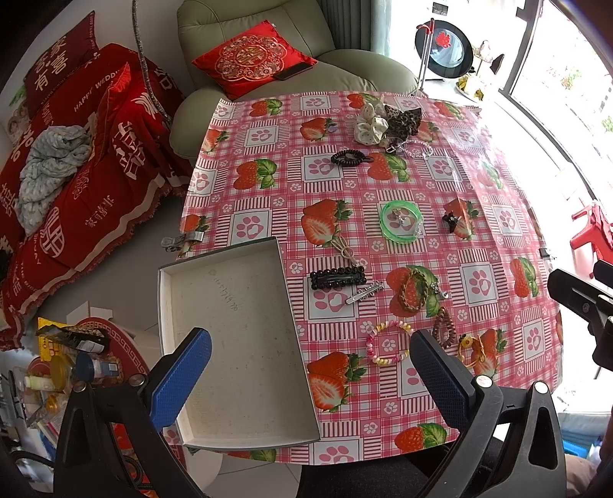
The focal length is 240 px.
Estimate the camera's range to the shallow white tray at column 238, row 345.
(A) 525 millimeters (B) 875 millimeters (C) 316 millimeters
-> C
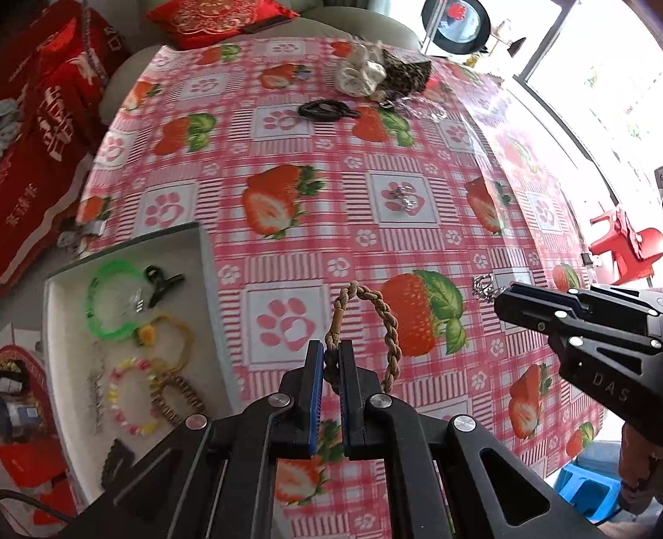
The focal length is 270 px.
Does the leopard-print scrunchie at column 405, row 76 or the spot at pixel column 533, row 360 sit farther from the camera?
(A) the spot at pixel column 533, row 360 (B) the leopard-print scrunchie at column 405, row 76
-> B
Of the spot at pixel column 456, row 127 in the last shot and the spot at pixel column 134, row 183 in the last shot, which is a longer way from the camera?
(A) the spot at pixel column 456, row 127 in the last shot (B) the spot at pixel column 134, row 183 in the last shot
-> A
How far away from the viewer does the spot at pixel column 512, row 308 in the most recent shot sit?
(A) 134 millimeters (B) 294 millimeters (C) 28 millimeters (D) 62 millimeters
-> A
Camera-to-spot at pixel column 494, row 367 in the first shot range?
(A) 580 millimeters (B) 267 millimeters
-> B
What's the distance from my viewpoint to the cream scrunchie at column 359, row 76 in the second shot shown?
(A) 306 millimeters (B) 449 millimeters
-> A
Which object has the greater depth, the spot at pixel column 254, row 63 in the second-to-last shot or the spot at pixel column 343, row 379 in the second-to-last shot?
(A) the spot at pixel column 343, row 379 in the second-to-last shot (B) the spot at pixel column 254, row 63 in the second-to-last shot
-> B
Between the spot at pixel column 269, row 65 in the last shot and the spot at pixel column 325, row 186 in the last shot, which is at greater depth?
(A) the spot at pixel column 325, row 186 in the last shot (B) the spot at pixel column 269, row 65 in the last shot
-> B
